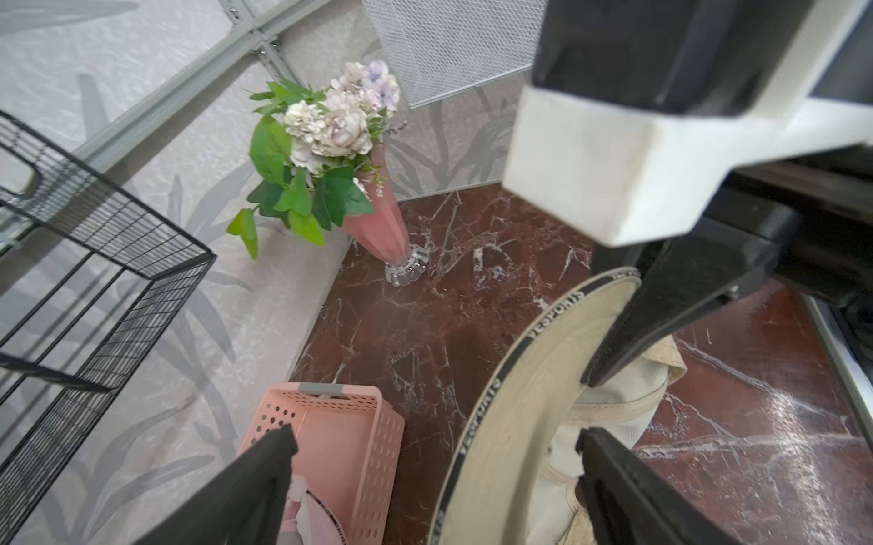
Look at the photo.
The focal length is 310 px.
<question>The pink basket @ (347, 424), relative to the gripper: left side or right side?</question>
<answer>left</answer>
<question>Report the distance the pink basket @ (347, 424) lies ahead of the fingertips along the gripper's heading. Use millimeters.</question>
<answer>247</answer>
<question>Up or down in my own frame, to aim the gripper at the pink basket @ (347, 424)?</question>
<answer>down</answer>
